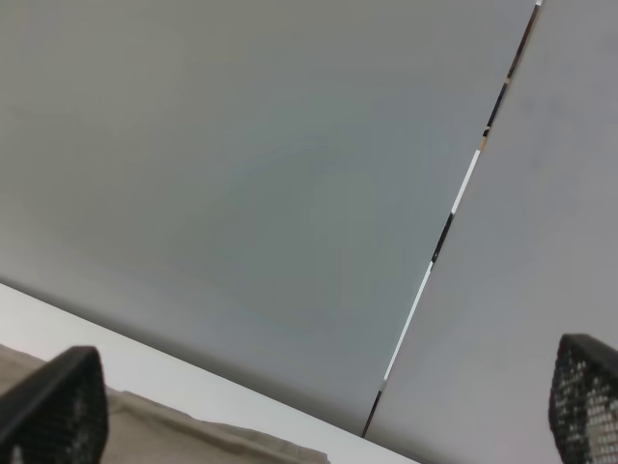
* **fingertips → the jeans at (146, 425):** 386mm
